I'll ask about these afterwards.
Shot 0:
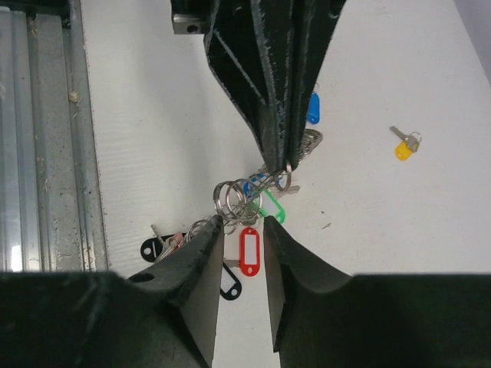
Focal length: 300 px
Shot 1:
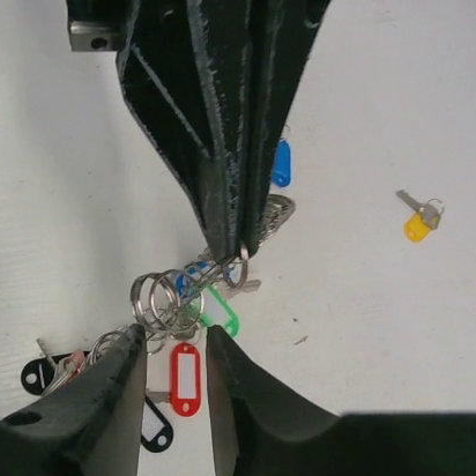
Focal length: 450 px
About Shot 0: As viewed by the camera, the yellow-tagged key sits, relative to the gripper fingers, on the right.
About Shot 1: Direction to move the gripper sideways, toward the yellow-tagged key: right.
